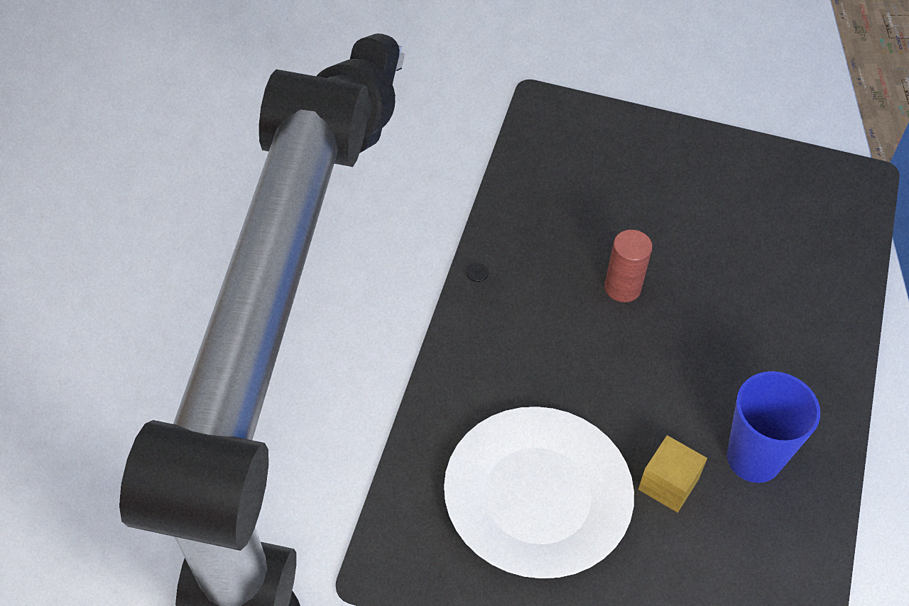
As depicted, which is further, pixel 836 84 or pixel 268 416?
pixel 836 84

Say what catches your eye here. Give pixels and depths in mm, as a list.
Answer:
- cup (773, 418): 1212 mm
- plate (539, 492): 1194 mm

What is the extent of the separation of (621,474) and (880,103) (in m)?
1.657

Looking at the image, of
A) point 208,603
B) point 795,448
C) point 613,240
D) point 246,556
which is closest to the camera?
point 246,556

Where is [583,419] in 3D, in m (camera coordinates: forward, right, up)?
(1.226, 0.121, -0.110)

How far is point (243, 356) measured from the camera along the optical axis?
0.882 metres

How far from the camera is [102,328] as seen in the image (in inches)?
50.73

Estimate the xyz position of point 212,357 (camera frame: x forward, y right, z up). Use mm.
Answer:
(879, -163, -37)

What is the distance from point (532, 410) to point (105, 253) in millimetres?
473

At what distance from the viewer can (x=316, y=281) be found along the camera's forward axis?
133.1 centimetres

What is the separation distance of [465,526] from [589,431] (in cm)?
15.3

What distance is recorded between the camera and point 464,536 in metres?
1.154

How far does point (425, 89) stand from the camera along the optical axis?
149.1cm

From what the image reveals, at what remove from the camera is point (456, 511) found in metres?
1.168

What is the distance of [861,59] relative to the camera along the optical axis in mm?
2664

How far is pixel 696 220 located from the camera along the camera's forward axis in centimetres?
139.1

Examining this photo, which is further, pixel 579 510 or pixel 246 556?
pixel 579 510

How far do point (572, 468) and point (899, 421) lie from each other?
12.89 inches
